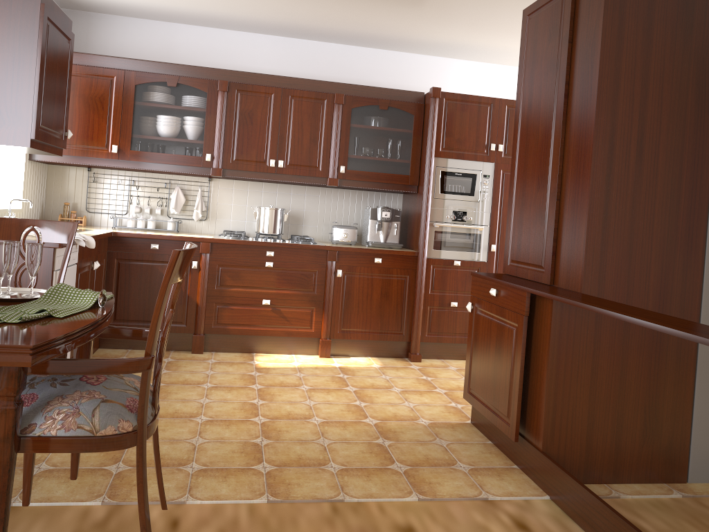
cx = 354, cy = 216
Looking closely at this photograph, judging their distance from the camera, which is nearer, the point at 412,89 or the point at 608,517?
the point at 608,517

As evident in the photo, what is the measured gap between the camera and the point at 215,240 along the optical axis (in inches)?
168

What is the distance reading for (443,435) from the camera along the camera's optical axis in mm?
3014

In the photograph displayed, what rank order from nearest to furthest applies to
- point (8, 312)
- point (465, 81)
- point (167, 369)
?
point (8, 312), point (167, 369), point (465, 81)

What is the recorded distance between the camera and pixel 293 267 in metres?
4.42

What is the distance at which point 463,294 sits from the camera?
15.3 feet

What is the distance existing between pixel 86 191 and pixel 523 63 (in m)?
3.33

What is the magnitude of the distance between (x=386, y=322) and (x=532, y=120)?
2.07 metres

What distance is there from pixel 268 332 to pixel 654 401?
2604mm

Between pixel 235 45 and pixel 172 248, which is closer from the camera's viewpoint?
pixel 172 248

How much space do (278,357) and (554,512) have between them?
7.97 ft

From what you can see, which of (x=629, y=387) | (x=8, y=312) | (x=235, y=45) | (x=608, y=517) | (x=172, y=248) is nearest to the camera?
(x=8, y=312)

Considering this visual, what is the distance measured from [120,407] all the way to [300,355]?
307cm

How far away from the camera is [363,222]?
510cm

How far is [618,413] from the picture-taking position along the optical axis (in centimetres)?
258

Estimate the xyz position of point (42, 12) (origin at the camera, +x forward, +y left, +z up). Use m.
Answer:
(2.95, 1.50, 0.99)

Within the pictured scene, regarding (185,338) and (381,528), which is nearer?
(381,528)

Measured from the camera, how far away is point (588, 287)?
254 cm

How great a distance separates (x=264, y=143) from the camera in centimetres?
449

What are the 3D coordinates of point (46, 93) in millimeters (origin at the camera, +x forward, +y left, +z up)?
(3075, 1546, 622)

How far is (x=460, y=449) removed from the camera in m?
2.85

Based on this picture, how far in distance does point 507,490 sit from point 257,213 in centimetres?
279

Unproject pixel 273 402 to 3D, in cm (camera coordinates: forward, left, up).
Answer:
(333, 44, -101)
